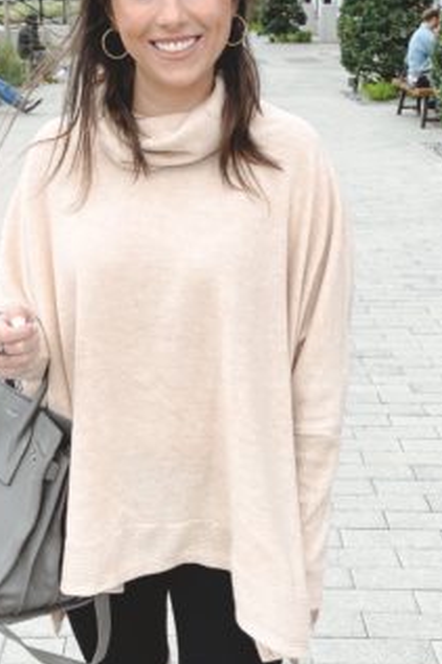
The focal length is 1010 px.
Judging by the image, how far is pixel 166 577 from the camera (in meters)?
1.74

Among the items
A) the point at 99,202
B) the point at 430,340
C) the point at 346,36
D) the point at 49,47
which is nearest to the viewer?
the point at 99,202

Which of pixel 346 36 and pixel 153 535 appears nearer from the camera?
pixel 153 535

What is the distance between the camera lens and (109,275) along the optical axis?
1.52 metres

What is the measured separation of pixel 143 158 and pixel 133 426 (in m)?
0.42

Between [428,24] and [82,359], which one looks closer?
[82,359]

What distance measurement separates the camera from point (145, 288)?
1.52m

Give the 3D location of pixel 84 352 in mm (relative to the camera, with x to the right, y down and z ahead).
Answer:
(-212, 32, 1563)

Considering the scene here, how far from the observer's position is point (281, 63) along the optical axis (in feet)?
91.9

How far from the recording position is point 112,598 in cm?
172

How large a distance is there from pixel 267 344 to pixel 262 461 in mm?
182

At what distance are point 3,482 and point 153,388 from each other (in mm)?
288

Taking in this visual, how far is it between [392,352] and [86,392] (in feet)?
13.8

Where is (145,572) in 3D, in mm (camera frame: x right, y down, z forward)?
(-122, 385, 1651)

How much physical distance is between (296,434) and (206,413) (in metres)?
0.15

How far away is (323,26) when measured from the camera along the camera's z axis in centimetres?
3718

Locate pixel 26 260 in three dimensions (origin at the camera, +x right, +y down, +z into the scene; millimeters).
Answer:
(-315, -115, 1611)

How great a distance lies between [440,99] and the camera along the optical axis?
11.7m

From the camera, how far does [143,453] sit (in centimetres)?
162

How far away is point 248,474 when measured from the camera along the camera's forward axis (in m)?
1.57

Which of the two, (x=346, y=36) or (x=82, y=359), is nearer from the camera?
(x=82, y=359)

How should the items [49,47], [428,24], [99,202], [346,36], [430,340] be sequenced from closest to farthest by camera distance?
1. [99,202]
2. [49,47]
3. [430,340]
4. [428,24]
5. [346,36]

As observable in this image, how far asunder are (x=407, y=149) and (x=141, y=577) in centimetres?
1175
